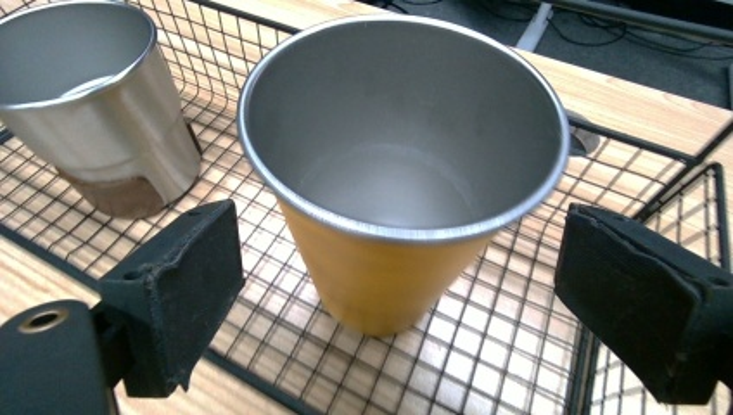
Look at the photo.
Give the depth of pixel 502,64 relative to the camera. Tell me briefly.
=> About 11.7 centimetres from the camera.
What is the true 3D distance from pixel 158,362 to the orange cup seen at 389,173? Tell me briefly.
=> Approximately 11.2 centimetres.
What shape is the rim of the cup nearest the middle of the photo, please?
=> The rim of the cup is round.
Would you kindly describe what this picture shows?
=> Two metal cups, one with a yellow-orange outside and one plain silver, sit in a black wire basket on a light wood-grain surface, with dark gripper fingers on either side of the yellow-orange cup.
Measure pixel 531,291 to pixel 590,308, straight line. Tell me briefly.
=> roughly 12.3 centimetres
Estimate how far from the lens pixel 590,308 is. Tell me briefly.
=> 7.7 centimetres from the camera.
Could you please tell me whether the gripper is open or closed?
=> It is open.
